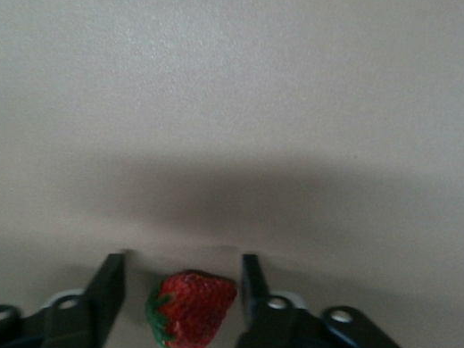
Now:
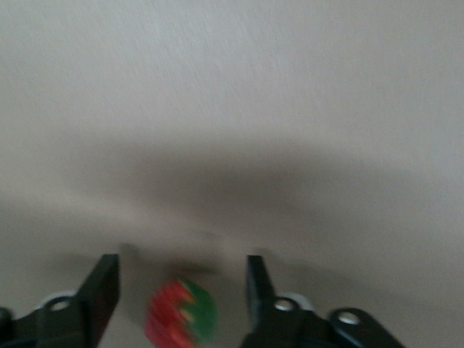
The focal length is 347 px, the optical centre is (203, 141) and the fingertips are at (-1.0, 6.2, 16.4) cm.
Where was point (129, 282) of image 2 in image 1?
[135, 288]
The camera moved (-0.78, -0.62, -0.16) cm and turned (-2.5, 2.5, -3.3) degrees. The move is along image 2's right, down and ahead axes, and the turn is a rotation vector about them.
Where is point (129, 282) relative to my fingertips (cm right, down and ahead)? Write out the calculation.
In image 1: (135, 288)
Lens distortion: small
With the camera's turn undone = (135, 288) rotated by (2.5, -2.5, 3.3) degrees = (113, 267)
Shift in x = 113 − 129 = -16 px
Pixels from centre = 113 − 203 = -90 px
Depth = (focal length × move right − pixels from centre × move ahead) / shift = (347 × (-0.78) − (-90) × (-0.16)) / (-16) = (-270.66 − 14.4) / (-16) = -285.06 / (-16) = 17.8 cm
Right of the camera = (x − centre x) × depth / focal length = (129 − 203) × 17.8 / 347 = -3.8 cm
Down from the camera = (y − centre y) × depth / focal length = (282 − 141) × 17.8 / 347 = 7.2 cm
Offset = (right, down, depth) − fingertips = (-3.8, 7.2, 17.8) − (-1.0, 6.2, 16.4) = (-2.8, 1.0, 1.4) cm
Between the fingers? maybe
